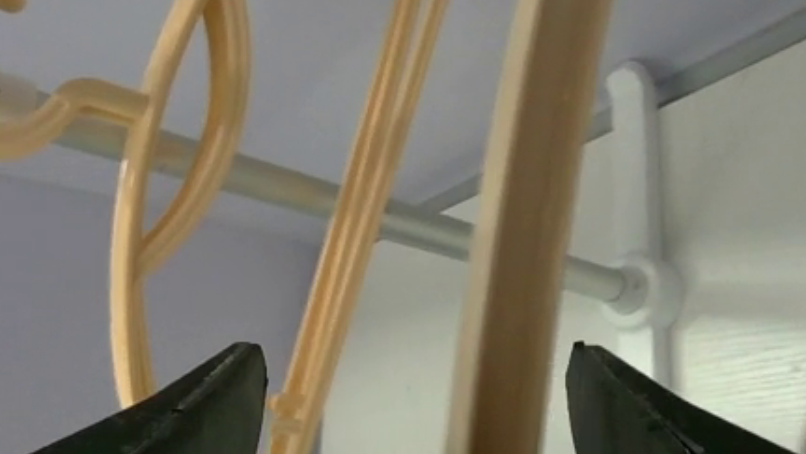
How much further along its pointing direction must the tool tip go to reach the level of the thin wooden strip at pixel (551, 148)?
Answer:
It's 1.2 centimetres.
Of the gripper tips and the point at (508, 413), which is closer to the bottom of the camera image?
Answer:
The point at (508, 413) is nearer the bottom of the camera image than the gripper tips.
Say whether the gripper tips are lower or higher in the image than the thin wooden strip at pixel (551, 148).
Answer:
In the image, the gripper tips appear lower than the thin wooden strip at pixel (551, 148).
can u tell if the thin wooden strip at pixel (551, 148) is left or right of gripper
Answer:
That's right.
